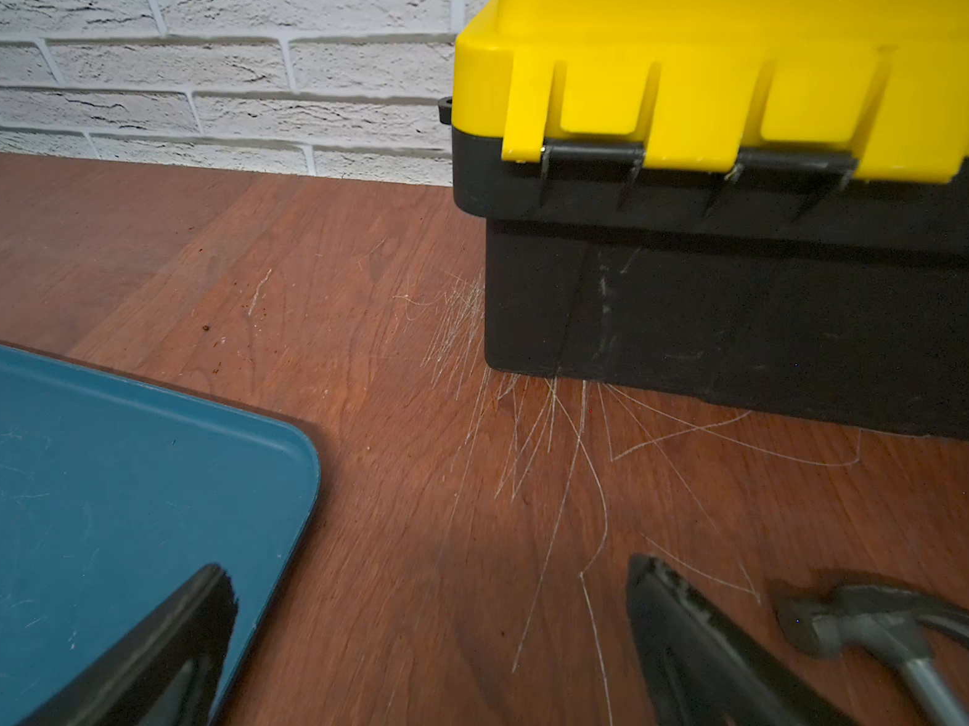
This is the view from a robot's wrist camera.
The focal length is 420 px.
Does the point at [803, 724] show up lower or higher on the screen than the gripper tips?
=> Lower.
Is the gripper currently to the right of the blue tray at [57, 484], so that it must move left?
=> Yes.
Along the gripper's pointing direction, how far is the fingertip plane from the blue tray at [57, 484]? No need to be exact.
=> Approximately 9 cm.
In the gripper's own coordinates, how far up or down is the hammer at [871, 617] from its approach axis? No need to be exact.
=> 5 cm down.
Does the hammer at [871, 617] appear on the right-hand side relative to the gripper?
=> Yes.
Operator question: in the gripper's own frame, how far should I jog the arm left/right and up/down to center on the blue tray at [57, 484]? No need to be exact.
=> 19 cm to the left, then 6 cm down.
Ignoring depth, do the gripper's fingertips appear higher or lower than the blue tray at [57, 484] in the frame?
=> Lower.
